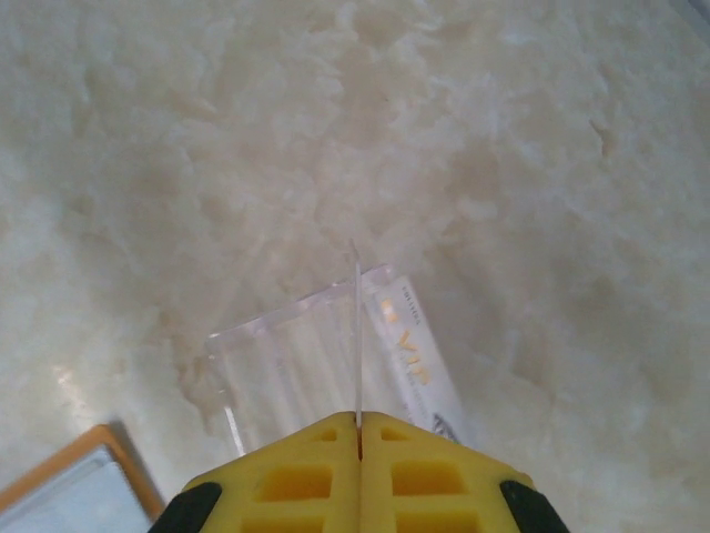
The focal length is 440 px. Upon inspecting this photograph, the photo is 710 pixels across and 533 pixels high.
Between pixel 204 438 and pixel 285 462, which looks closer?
pixel 285 462

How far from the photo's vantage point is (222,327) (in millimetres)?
267

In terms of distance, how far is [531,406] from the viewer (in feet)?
0.85

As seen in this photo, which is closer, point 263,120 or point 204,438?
point 204,438

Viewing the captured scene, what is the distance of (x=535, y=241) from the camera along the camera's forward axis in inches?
11.11

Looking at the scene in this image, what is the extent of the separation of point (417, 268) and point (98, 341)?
20.2 cm

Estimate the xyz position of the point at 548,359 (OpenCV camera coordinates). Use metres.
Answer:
(0.118, 0.054, 0.266)

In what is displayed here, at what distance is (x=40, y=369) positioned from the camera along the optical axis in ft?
0.85

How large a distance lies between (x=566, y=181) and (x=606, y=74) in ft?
0.30

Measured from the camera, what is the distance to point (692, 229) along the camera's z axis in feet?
0.94

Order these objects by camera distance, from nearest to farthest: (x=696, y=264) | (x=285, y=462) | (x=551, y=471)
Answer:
(x=285, y=462) < (x=551, y=471) < (x=696, y=264)

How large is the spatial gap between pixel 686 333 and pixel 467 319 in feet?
0.45

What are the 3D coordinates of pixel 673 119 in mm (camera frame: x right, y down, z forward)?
(224, -106, 303)

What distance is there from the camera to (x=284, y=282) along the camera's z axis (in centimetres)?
27.4

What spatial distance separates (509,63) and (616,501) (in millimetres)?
291

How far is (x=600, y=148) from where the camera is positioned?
0.30m

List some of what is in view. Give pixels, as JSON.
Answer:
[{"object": "clear plastic tray", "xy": [239, 339]}, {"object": "credit card", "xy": [356, 333]}]

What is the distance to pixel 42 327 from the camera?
26.6 centimetres
